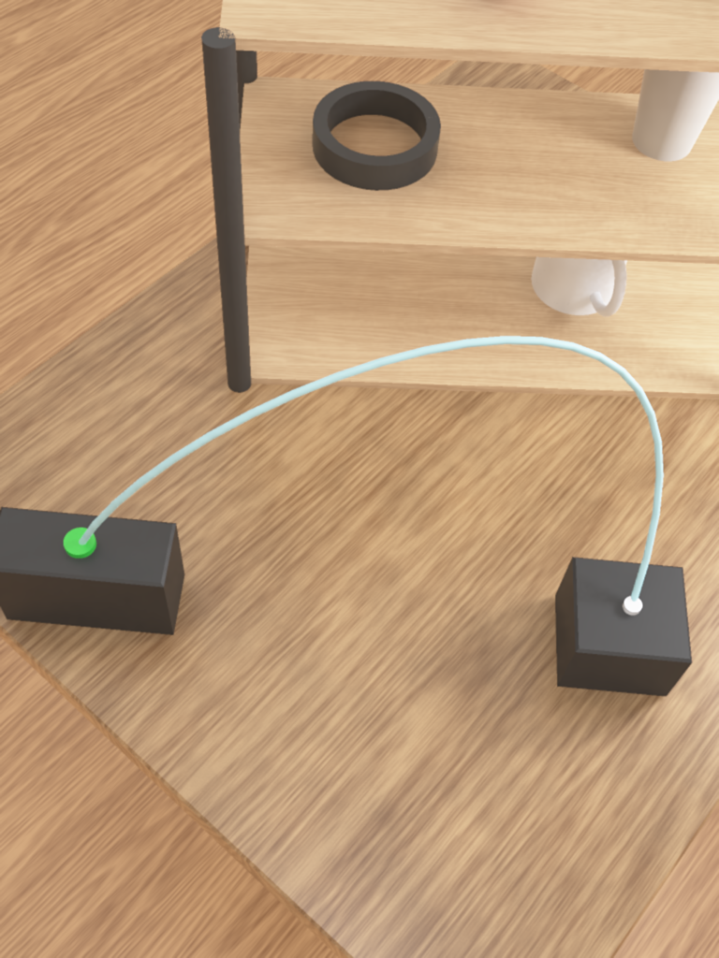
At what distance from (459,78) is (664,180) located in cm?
40.3

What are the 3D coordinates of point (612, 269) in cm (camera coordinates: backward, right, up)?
(-94.9, 21.9, 18.1)

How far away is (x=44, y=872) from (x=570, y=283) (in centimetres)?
95.5

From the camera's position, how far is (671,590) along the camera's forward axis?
2.549ft

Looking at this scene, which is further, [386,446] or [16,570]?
[386,446]

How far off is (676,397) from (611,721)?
0.311 m

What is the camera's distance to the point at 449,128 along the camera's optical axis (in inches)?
34.32

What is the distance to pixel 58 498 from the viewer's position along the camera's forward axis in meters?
0.867

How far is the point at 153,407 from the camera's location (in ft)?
3.017

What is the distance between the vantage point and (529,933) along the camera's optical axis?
709 mm

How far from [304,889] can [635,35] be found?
58.3 cm

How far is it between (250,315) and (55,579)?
0.329 metres

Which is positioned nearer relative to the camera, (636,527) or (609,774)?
(609,774)

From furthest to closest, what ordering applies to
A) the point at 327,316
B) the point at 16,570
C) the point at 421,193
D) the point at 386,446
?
the point at 327,316 > the point at 386,446 > the point at 421,193 > the point at 16,570

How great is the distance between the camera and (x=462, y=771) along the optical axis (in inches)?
30.09

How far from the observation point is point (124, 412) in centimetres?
91.5

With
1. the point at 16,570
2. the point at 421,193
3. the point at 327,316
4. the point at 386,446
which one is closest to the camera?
the point at 16,570

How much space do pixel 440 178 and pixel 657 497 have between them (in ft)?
0.972

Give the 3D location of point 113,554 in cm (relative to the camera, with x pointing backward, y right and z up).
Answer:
(-75.1, -16.8, -5.2)

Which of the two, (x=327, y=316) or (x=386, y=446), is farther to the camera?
(x=327, y=316)

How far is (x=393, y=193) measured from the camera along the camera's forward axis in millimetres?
828

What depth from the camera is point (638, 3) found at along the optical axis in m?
0.699

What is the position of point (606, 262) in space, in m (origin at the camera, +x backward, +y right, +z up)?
(-0.936, 0.211, 0.185)
